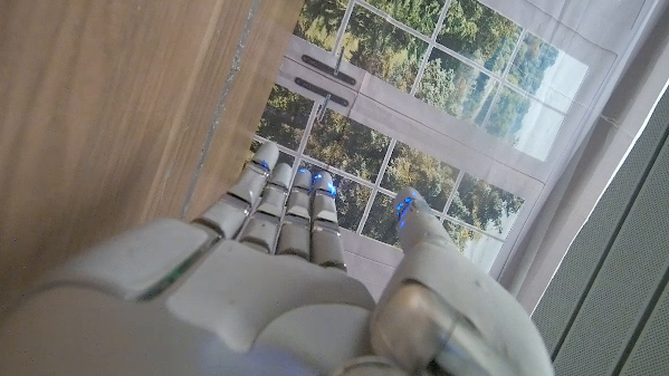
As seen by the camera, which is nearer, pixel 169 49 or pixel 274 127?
pixel 169 49

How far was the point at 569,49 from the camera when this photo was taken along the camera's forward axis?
615mm

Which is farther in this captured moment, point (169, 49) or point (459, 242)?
point (459, 242)

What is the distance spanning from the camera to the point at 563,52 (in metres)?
0.615

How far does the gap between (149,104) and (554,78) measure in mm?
833

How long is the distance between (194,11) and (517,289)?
34.99 inches

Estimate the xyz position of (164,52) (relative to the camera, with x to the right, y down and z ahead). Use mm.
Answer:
(-114, -84, 173)

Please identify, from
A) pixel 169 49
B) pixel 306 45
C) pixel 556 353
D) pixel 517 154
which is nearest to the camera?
pixel 169 49

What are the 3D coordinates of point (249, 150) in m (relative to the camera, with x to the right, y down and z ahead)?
(-0.190, -0.077, 0.565)

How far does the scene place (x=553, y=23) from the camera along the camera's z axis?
603 millimetres

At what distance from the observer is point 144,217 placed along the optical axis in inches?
9.02

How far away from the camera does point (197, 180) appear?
32.3 cm

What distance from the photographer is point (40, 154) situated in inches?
4.60

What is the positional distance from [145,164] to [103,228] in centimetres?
5.1

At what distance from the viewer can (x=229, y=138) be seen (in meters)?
0.392

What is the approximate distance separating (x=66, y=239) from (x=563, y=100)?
914 millimetres

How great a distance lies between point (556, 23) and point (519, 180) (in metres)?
0.351

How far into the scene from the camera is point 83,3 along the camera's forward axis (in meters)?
0.111

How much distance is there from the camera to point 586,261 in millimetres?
1127

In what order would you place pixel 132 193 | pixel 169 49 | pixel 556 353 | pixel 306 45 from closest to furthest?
pixel 169 49, pixel 132 193, pixel 306 45, pixel 556 353

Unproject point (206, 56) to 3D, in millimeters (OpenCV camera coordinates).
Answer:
(-114, -108, 227)

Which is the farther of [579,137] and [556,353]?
[556,353]

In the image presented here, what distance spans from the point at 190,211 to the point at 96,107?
0.752 feet
